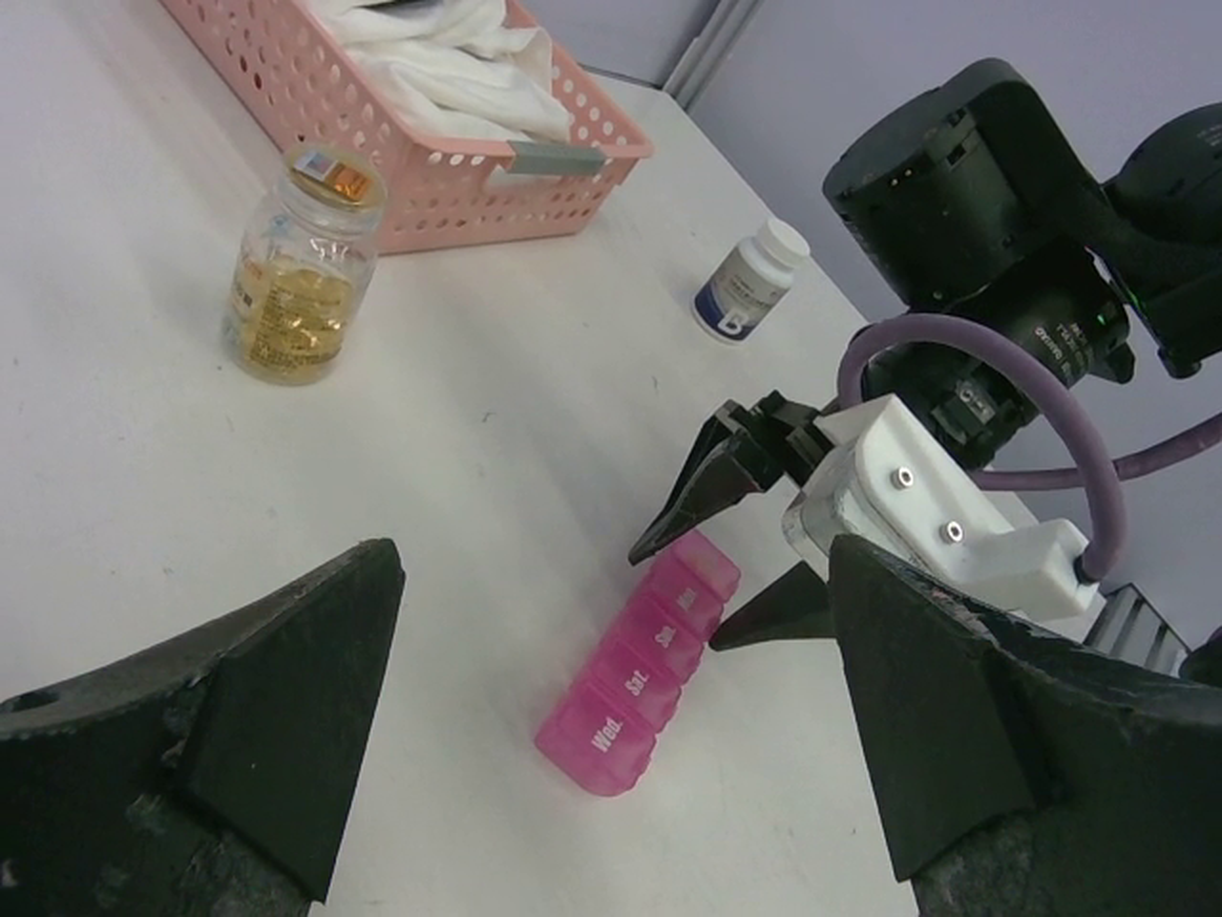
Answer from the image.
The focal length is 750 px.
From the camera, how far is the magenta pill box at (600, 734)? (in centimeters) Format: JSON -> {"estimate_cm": 27.9}
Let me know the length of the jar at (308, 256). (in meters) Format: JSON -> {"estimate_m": 0.102}
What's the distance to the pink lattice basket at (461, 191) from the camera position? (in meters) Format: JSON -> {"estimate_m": 0.405}
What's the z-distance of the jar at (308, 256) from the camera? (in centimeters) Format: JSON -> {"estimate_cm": 28.4}
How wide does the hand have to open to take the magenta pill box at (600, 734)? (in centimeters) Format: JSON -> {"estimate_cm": 3.9}
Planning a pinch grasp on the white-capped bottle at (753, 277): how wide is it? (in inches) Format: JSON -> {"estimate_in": 1.9}
